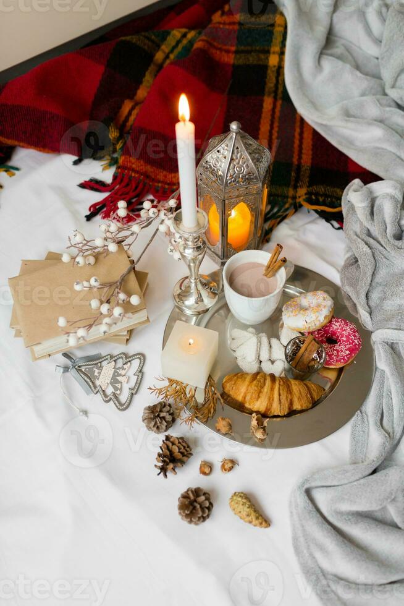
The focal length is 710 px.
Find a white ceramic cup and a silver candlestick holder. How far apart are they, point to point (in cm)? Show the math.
White ceramic cup: pixel (254, 303), depth: about 103.3 cm
Silver candlestick holder: pixel (192, 256), depth: about 104.6 cm
Offset in the image plane: about 11.4 cm
Depth offset = 104.6 - 103.3 = 1.3 cm
Total distance = sqrt(offset in the image plane^2 + depth offset^2) = sqrt(11.4^2 + 1.3^2) = 11.5 cm
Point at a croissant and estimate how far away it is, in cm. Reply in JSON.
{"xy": [269, 393], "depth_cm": 100.1}
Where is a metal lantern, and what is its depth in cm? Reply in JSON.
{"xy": [233, 192], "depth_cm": 107.4}
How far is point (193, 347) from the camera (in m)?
1.008
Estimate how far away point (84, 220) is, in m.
1.275
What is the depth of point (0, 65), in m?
1.466
